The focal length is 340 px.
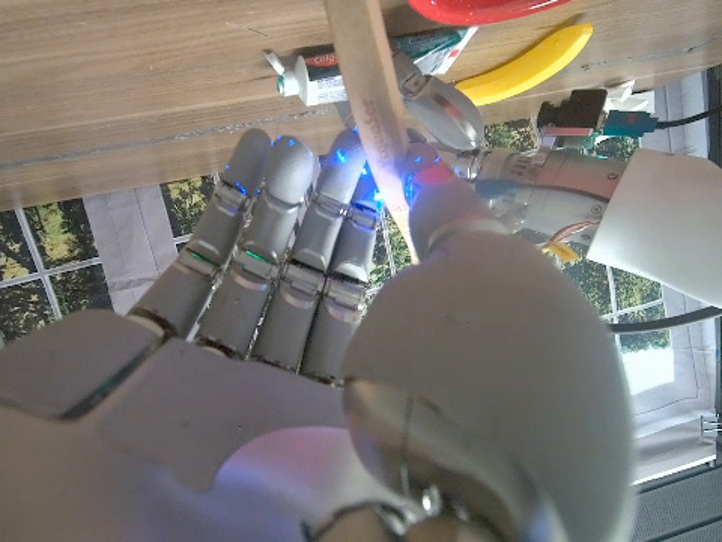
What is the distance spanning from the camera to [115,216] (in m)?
0.62

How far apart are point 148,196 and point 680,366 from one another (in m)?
1.28

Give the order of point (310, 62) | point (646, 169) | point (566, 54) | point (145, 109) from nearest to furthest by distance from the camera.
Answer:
point (646, 169) → point (310, 62) → point (145, 109) → point (566, 54)

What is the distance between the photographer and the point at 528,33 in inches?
14.80

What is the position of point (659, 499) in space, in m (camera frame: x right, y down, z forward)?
(1.240, 0.891, 1.565)

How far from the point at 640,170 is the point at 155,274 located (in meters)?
0.73

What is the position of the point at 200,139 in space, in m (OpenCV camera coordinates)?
(-0.220, -0.166, 0.440)

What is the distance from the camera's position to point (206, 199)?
0.66 m

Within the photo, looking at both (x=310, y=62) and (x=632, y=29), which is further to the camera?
(x=632, y=29)

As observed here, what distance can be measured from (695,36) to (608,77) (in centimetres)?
11.1

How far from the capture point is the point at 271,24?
24.7cm

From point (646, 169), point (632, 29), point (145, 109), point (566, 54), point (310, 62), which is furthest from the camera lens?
point (632, 29)

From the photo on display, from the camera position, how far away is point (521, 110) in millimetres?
719

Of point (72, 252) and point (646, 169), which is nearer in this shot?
point (646, 169)

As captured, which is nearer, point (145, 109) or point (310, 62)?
point (310, 62)

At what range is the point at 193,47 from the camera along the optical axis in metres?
0.25

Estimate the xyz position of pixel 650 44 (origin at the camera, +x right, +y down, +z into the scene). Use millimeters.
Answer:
(375, -274, 505)

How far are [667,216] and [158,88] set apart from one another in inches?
15.21

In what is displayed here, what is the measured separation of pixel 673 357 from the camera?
3.004 feet

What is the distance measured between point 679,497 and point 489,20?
211.5 cm

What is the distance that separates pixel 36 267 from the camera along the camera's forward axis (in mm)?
601

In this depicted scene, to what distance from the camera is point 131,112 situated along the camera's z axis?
32.0 cm

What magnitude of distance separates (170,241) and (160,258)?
3.9cm
